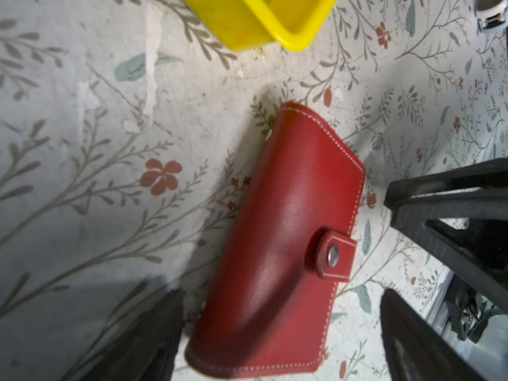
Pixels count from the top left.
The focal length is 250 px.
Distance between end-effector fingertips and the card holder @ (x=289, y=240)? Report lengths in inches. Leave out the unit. 0.9
